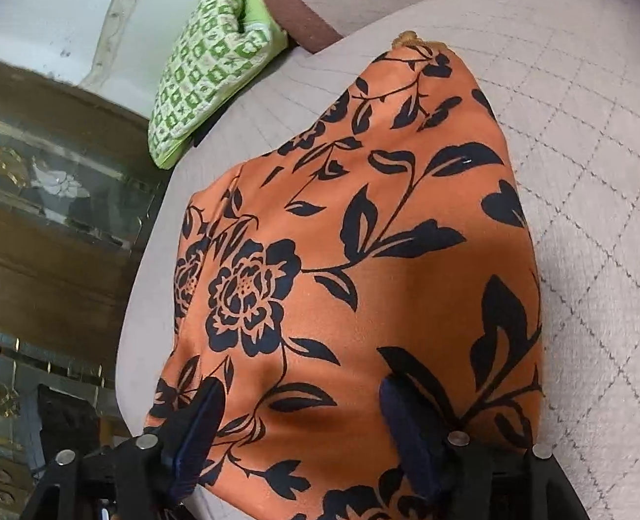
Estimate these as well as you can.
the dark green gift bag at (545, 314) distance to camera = no dark green gift bag in view
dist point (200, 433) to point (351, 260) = 9.5 cm
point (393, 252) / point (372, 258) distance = 1.0 cm
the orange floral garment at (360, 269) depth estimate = 13.2 cm
